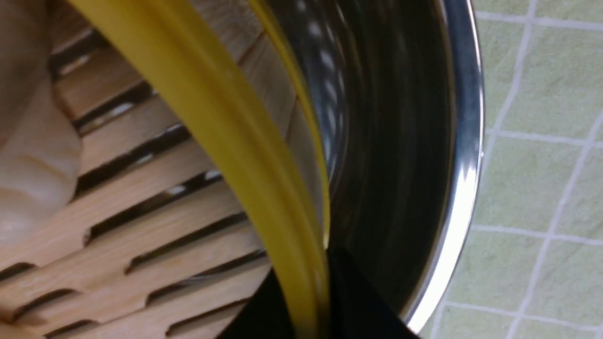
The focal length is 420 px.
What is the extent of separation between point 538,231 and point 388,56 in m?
0.117

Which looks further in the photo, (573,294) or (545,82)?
(573,294)

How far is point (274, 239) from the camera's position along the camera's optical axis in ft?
0.242

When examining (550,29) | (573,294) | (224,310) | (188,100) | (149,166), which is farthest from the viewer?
(573,294)

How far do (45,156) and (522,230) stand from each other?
7.75 inches

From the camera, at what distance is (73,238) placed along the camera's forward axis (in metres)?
0.098

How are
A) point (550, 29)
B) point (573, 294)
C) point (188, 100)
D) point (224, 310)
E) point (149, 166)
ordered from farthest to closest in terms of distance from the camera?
point (573, 294) → point (550, 29) → point (224, 310) → point (149, 166) → point (188, 100)

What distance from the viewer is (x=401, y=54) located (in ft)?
0.479

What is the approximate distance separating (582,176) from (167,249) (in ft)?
0.580

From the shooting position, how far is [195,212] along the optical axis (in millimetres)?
93

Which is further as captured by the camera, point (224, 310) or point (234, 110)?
point (224, 310)

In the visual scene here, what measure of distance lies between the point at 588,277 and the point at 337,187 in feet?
0.430

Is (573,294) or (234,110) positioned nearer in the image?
(234,110)

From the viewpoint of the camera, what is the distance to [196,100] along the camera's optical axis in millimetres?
61

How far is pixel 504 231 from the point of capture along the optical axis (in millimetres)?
204

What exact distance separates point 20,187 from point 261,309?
2.03 inches

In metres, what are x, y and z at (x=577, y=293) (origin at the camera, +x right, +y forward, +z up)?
(0.135, 0.211, -0.059)

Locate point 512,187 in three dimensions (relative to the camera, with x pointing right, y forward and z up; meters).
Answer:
(0.095, 0.194, -0.006)

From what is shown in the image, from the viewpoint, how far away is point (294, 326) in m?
0.083

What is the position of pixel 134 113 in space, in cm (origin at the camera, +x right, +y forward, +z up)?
(-3.2, 8.0, 1.1)

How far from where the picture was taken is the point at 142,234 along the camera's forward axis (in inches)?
3.81

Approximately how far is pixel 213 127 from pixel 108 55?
0.027 meters

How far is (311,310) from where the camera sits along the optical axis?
0.269 ft
